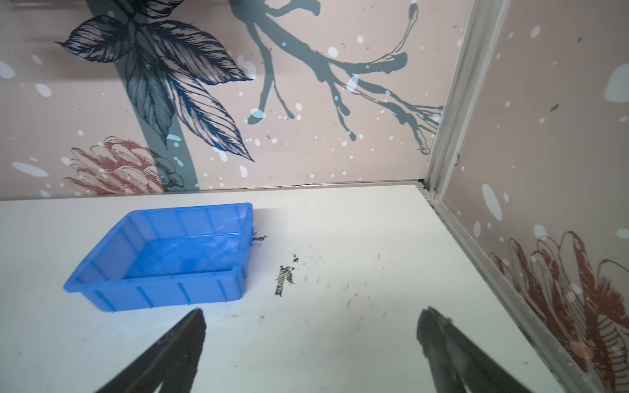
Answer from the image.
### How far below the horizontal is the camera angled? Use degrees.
35

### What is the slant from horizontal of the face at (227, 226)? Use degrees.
85

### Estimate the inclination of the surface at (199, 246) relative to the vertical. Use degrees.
87

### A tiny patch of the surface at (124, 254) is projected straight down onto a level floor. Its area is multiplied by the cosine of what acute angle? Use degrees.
87

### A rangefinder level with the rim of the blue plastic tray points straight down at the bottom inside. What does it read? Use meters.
0.06

